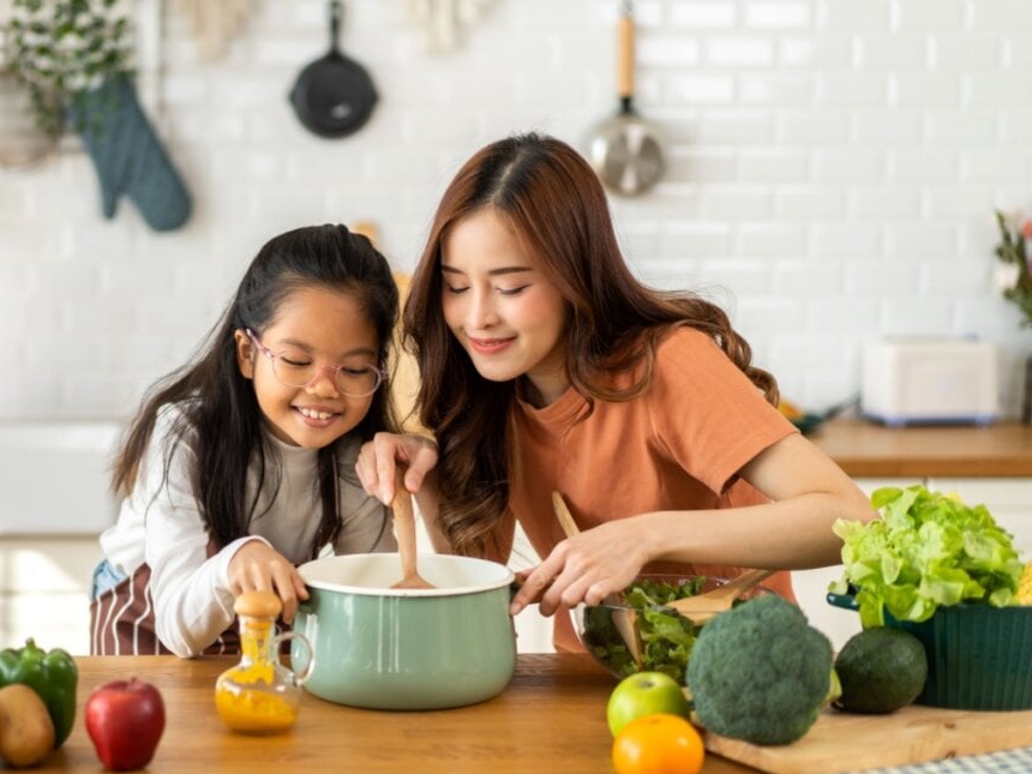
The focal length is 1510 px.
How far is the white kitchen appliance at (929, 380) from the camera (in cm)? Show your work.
Edges: (859, 380), (999, 380)
Physical size ≈ 36.0 cm
Apparent size = 999 - 859 = 140 px
Depth = focal length · physical size / apparent size = 1510 · 36.0 / 140 = 388.3 cm
